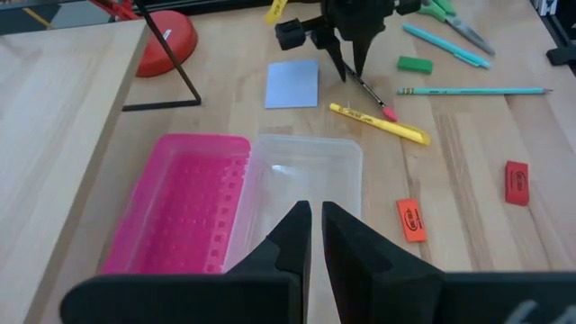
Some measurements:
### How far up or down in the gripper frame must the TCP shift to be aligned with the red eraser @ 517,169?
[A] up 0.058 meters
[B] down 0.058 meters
B

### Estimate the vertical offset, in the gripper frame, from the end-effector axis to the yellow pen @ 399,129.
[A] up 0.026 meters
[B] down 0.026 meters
B

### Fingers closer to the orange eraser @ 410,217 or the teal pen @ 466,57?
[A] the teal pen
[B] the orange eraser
B

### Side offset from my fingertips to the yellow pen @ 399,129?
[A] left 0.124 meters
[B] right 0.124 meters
B

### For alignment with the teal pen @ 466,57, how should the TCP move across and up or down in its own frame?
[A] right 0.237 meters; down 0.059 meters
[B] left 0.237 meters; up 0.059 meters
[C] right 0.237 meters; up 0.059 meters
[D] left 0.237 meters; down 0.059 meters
C

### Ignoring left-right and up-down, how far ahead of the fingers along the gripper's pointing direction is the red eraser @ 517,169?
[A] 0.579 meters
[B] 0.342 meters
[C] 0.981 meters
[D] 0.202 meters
D

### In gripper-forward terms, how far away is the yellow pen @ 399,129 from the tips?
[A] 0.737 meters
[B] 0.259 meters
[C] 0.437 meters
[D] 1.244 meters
B

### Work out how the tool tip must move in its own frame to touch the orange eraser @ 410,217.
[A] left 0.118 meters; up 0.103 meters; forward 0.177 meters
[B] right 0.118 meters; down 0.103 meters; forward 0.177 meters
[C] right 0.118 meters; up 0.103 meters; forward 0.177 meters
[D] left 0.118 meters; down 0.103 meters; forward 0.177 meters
B

